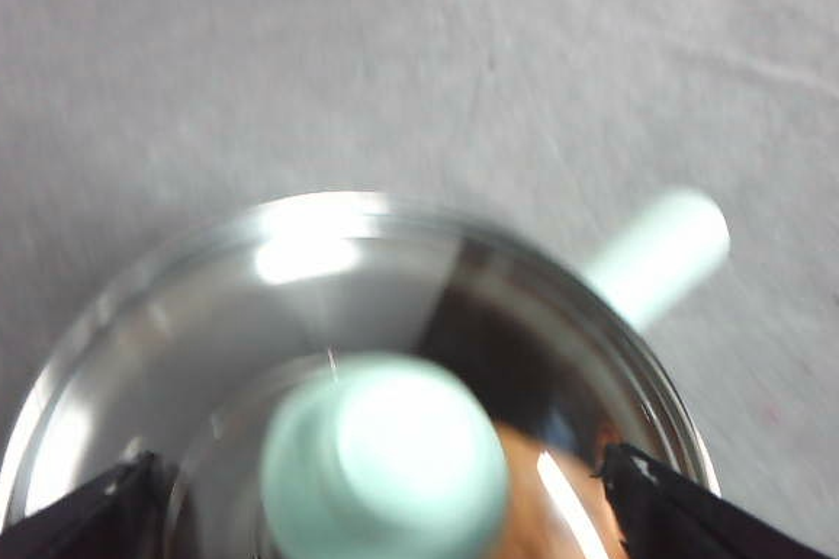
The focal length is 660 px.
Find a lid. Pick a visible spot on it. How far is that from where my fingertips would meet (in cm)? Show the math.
Where the fingertips would meet: at (390, 468), depth ≈ 12.3 cm
Lid: at (179, 366), depth ≈ 17.4 cm
Forward = object depth − fingertip depth = 17.4 − 12.3 = 5.1 cm
Right of the fingertips ≈ -5.5 cm
Down from the fingertips ≈ -1.5 cm
Straight-line distance = √(forward² + right² + down²) = √(5.1² + (-5.5)² + (-1.5)²) = 7.6 cm
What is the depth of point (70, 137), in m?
0.35
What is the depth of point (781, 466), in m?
0.32
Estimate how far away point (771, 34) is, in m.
0.46
